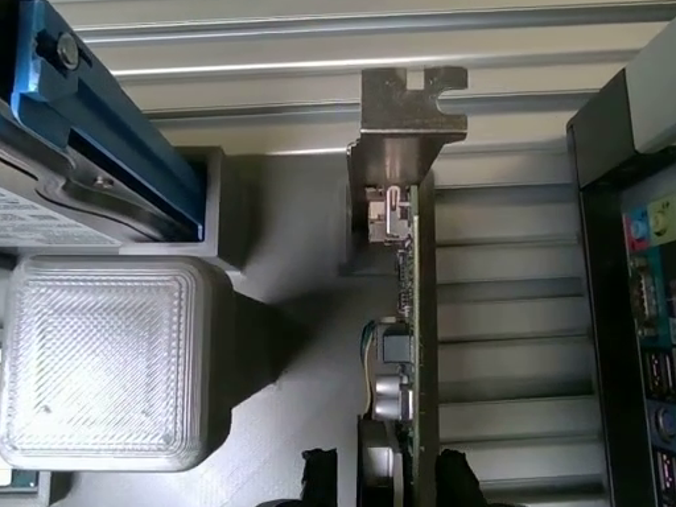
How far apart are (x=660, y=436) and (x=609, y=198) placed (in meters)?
0.088

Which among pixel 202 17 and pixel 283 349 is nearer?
pixel 283 349

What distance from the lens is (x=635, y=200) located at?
0.188 meters

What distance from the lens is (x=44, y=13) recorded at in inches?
3.46

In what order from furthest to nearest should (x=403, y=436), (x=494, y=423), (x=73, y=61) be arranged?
(x=494, y=423) → (x=403, y=436) → (x=73, y=61)

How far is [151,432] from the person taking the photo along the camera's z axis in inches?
2.54

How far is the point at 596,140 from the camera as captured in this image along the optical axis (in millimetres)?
187

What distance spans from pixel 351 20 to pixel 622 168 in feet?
0.432

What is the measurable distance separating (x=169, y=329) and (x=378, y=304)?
14.7cm

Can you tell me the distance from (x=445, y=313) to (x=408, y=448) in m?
0.095

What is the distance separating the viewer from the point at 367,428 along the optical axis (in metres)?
0.131

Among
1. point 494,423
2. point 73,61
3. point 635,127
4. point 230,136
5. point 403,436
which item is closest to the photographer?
point 73,61

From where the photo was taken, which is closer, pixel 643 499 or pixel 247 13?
pixel 643 499

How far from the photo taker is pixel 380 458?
120 millimetres

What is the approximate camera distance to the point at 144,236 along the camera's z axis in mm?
169

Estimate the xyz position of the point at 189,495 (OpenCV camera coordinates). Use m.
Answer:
(-0.057, 0.093, 0.197)

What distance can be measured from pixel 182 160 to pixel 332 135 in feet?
0.270

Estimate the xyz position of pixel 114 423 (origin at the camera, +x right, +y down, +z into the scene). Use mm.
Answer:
(-28, 21, 65)

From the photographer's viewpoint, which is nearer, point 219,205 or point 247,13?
point 219,205

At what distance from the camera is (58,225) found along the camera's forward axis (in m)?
0.152

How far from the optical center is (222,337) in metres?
0.074

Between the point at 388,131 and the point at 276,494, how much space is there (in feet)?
0.520

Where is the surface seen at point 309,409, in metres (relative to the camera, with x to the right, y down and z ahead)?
(-0.011, 0.061, 0.202)
